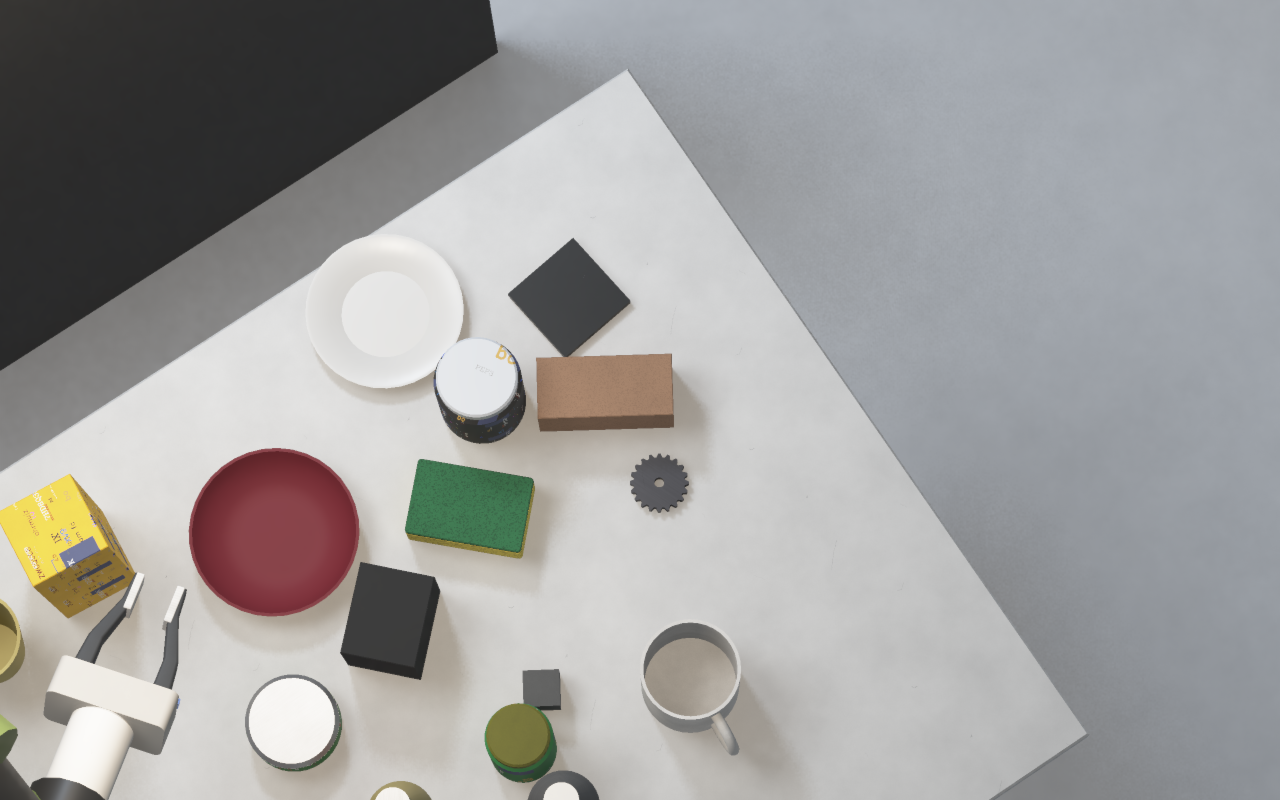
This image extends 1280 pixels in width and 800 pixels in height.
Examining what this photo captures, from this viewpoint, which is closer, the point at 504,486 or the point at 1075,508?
the point at 504,486

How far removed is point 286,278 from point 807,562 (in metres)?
1.09

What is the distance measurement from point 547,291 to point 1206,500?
1091 millimetres

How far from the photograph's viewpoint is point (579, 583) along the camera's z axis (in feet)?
11.24

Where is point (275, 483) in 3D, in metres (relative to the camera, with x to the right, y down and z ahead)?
(-0.334, 0.076, 3.439)

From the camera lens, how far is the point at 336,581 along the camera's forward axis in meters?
3.40

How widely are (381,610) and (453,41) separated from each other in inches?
42.22

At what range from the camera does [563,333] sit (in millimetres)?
3463

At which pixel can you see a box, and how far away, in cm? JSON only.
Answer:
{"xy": [605, 392], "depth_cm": 339.8}

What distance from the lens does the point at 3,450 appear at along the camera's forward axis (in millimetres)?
4283

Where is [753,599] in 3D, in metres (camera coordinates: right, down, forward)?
(0.103, 0.182, 3.420)

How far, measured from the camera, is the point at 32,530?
324.7cm

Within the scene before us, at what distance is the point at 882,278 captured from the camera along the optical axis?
4312mm

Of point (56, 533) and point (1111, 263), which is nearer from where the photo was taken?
point (56, 533)

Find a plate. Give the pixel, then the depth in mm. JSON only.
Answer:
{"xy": [384, 310], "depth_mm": 3474}

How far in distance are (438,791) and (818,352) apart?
0.53 meters

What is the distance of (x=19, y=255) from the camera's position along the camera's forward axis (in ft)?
13.06

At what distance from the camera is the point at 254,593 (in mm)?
3414

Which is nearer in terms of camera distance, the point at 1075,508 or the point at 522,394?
the point at 522,394
